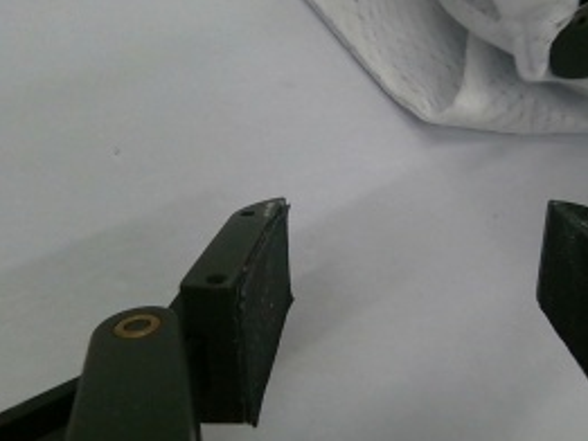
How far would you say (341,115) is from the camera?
0.529 ft

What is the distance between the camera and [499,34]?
0.151m

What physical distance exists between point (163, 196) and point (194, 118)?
2.8cm

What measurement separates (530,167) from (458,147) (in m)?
0.028

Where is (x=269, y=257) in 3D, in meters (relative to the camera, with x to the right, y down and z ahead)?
(-0.004, 0.007, 0.091)

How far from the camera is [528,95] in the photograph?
0.539ft

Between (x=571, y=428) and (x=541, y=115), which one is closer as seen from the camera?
(x=571, y=428)

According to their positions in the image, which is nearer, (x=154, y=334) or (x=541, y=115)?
(x=154, y=334)

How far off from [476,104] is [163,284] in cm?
11.4

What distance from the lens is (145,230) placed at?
5.35 inches

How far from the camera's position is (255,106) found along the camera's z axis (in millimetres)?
157

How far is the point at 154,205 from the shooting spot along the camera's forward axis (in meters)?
0.139

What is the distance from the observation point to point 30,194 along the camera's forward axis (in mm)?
136

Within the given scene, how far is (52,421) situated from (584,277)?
7.8 centimetres

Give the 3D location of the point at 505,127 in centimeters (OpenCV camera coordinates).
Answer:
(7.5, -3.3, 16.4)

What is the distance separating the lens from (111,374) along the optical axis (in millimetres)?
65

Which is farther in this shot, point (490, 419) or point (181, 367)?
point (490, 419)

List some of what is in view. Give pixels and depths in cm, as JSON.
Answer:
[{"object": "cloth", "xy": [476, 70], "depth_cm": 16.5}]
